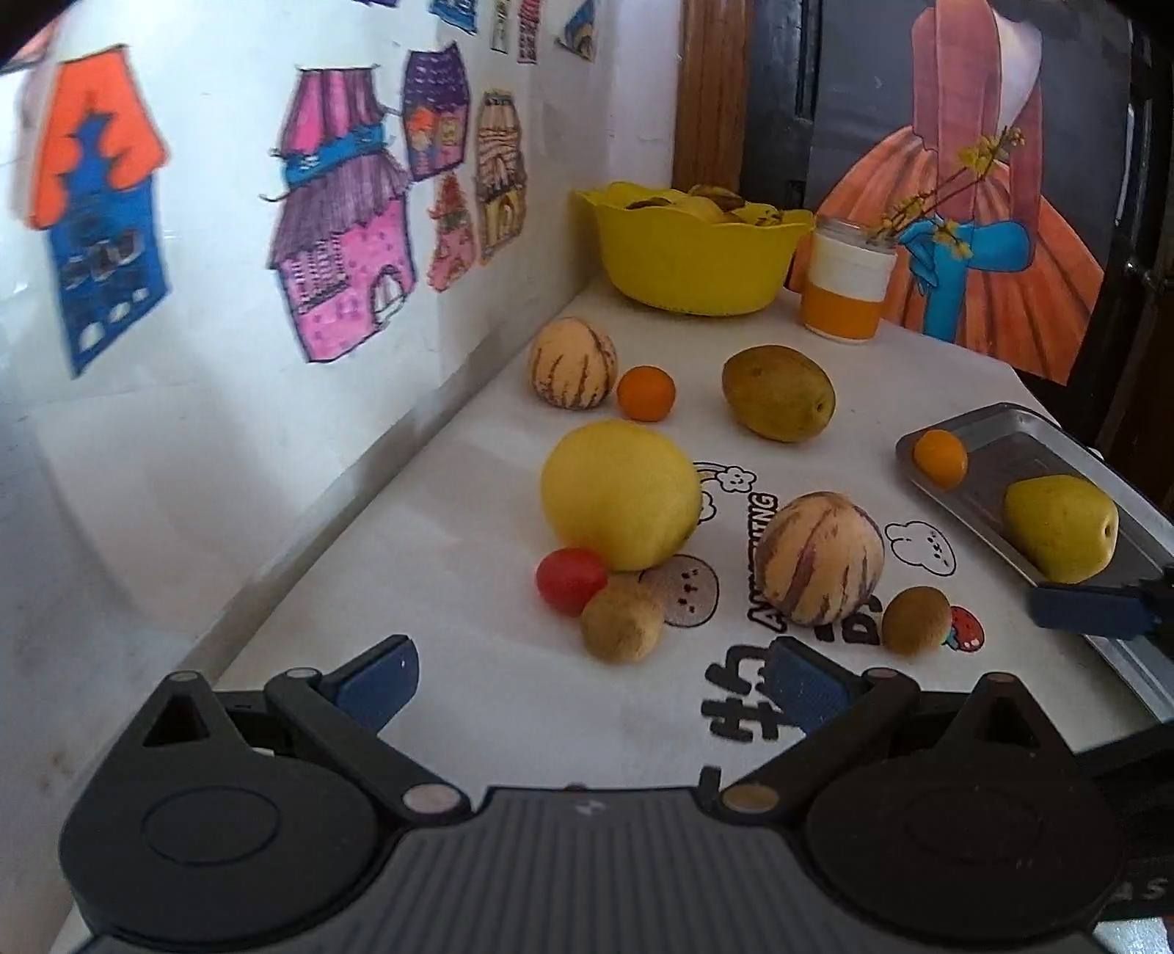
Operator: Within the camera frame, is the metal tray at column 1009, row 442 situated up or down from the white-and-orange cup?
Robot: down
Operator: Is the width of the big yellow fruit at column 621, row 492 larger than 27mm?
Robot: Yes
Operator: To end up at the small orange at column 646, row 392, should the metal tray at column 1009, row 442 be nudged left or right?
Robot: left
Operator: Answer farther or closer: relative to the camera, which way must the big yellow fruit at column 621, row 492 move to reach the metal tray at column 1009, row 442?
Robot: farther
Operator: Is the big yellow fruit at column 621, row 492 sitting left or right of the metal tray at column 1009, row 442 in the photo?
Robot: left
